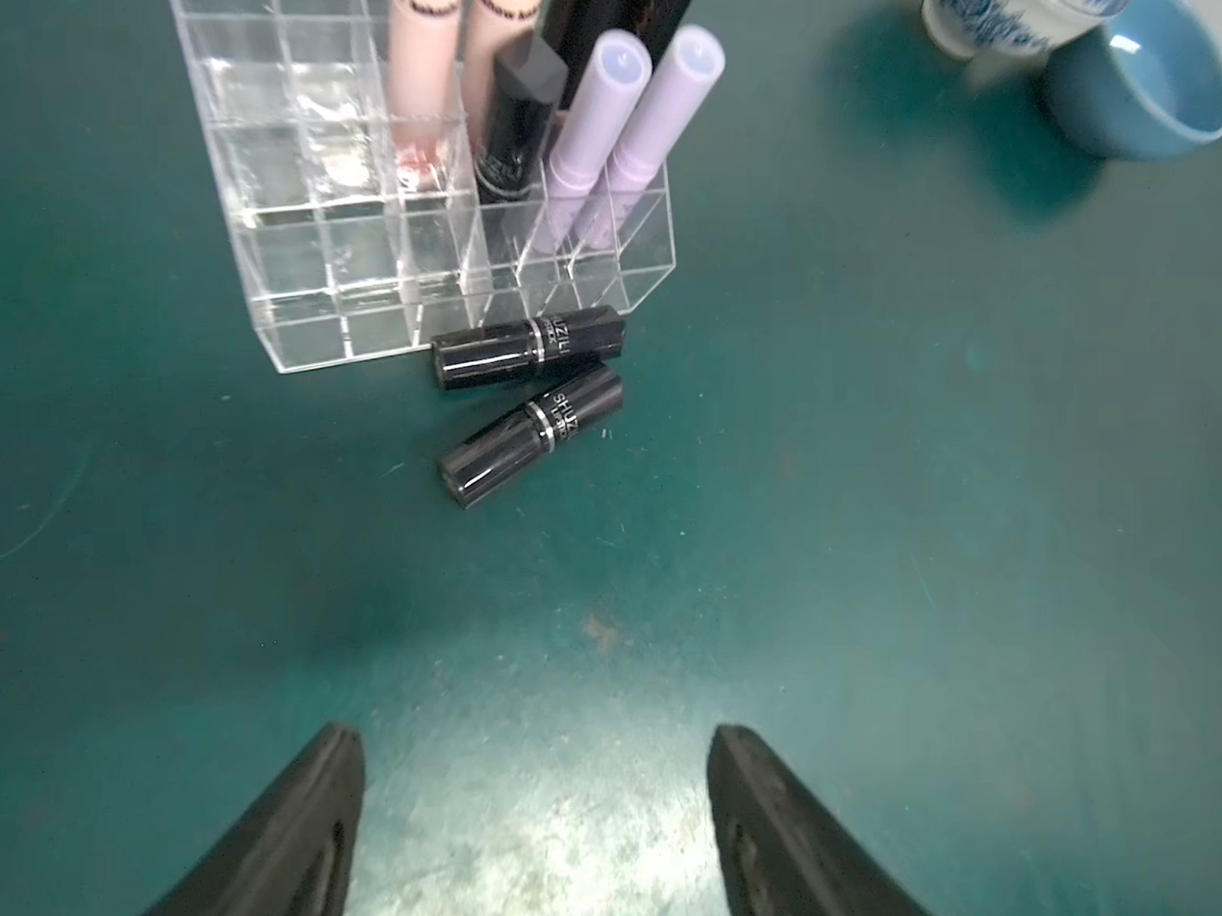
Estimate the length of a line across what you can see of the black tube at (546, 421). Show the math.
True span ≈ 7.6 cm
Opposite edges: (447, 486), (617, 376)
Apparent span = √((617 − 447)² + (486 − 376)²) = 202 px
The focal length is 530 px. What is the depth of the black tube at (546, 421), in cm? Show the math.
Distance from the camera = focal length × true span ÷ apparent span = 530 × 7.6 ÷ 202 = 19.9 cm
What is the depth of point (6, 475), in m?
0.16
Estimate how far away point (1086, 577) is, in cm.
27.2
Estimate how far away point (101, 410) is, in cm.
16.8
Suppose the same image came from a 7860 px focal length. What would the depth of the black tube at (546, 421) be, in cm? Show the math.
Distance from the camera = focal length × true span ÷ apparent span = 7860 × 7.6 ÷ 202 = 295.7 cm
